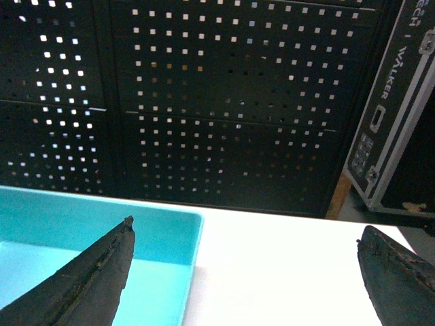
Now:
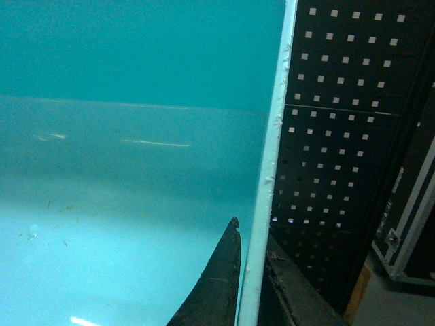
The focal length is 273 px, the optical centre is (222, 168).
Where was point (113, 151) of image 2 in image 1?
out of view
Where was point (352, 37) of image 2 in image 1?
out of view
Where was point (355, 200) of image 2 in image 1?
[340, 96]
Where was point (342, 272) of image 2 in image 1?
[327, 173]
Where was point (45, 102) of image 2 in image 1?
out of view
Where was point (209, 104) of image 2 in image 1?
out of view
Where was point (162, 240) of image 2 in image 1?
out of view
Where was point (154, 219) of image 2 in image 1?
out of view
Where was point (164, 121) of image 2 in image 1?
out of view
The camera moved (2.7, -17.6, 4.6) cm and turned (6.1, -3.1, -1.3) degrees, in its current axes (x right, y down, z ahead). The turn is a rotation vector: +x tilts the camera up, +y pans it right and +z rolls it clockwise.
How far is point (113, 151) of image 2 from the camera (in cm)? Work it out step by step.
Same point in image 1: out of view, so can't triangulate
Depth ≈ 19.3 cm
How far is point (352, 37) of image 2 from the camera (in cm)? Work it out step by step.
Same point in image 1: out of view, so can't triangulate
Depth ≈ 50.1 cm
